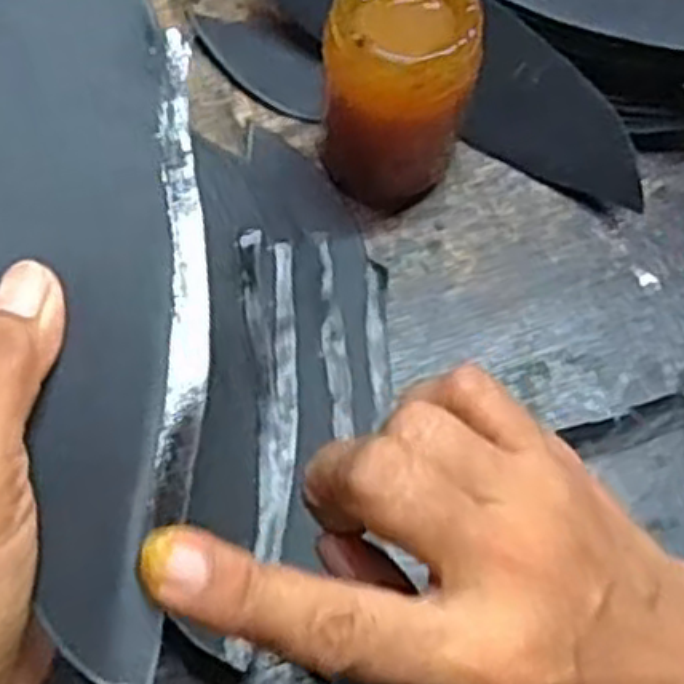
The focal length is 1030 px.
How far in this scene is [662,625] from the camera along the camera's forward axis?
284 millimetres

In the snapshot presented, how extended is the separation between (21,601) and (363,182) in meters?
0.253

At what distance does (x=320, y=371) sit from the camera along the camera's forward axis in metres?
0.409

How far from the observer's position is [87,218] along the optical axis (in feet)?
0.875

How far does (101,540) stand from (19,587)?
0.060ft

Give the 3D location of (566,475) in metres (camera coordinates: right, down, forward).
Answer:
(0.061, 0.035, 0.285)

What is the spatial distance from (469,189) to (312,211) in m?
0.075

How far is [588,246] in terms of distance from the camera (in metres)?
0.449

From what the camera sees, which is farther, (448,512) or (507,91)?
(507,91)

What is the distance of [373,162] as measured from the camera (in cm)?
43.4

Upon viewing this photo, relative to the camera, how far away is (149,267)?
10.23 inches

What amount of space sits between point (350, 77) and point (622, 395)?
6.72 inches

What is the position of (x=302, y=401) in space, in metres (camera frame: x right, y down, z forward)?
(-0.014, 0.021, 0.404)

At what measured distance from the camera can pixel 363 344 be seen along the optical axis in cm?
42.1

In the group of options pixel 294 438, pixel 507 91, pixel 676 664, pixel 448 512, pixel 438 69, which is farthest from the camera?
pixel 507 91

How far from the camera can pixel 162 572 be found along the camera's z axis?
233 mm

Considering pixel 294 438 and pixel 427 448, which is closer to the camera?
pixel 427 448

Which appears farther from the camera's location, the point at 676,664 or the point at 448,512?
the point at 676,664

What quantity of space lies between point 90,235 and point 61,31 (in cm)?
5.7

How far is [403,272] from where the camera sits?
440 mm

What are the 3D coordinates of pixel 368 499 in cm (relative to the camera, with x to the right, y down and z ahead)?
(0.7, 3.5, 24.9)

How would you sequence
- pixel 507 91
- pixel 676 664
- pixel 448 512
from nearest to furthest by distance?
pixel 448 512, pixel 676 664, pixel 507 91

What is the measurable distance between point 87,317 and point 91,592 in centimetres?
6.3
